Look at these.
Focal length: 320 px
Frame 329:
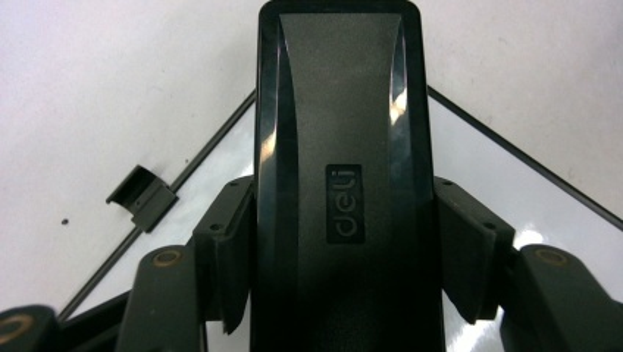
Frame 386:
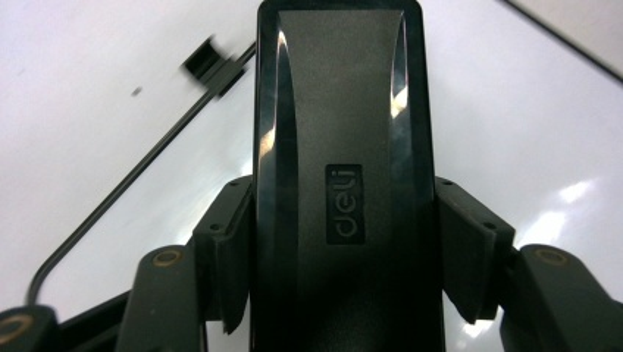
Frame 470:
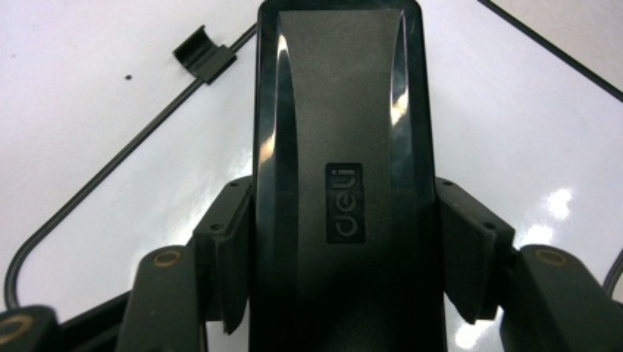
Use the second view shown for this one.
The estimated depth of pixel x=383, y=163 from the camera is 3.2 in.
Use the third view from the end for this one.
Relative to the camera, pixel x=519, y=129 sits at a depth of 4.9 in.
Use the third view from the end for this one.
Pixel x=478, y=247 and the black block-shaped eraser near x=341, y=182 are 1.3 in apart.
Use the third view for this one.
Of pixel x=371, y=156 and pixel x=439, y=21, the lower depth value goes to pixel x=371, y=156.
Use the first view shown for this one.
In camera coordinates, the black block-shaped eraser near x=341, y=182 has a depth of 3.2 in.
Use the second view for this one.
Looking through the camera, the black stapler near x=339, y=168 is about 3.2 in away.
